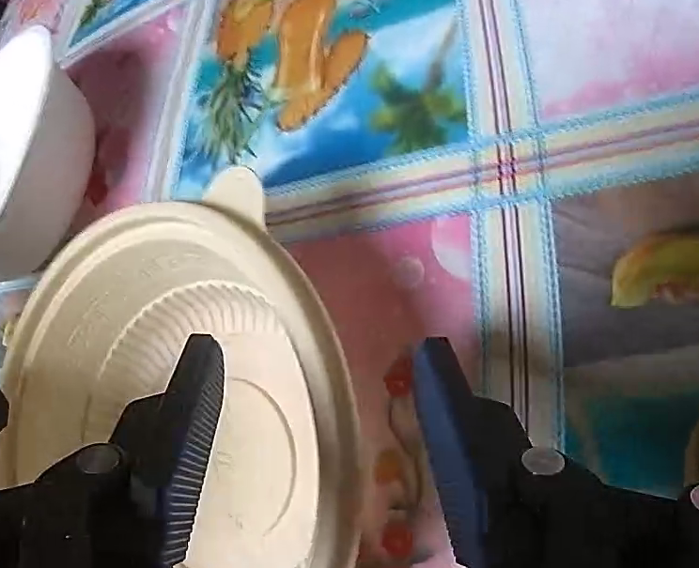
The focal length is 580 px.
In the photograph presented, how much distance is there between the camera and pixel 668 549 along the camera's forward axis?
6.9cm

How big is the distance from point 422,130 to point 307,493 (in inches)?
4.47

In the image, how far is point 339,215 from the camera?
18.1 centimetres

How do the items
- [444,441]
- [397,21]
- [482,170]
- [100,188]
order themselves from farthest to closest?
[100,188] > [397,21] > [482,170] > [444,441]

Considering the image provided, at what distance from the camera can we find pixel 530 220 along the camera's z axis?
0.486 feet

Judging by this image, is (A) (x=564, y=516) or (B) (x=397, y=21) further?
(B) (x=397, y=21)

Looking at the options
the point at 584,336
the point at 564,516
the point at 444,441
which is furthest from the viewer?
the point at 584,336

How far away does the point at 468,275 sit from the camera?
0.154 meters

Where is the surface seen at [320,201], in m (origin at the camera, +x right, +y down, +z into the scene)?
(-0.009, -0.027, 0.186)

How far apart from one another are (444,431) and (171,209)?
95 mm

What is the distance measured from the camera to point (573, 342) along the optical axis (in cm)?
13.5

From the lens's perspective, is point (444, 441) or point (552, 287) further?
point (552, 287)

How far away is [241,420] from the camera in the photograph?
17.6cm

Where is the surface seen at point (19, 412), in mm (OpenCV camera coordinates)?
(-113, 48, 175)

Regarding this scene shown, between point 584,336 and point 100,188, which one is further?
point 100,188

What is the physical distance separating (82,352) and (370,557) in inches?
4.62

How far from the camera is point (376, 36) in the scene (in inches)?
7.64

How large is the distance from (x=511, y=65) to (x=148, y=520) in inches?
6.08

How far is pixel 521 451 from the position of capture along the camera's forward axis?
0.284 feet

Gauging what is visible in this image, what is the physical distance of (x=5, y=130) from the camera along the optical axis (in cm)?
29.2

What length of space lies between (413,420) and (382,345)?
23 mm

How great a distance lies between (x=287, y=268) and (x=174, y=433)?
4.8 centimetres

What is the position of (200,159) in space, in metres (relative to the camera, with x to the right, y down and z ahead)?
(-0.060, -0.050, 0.224)
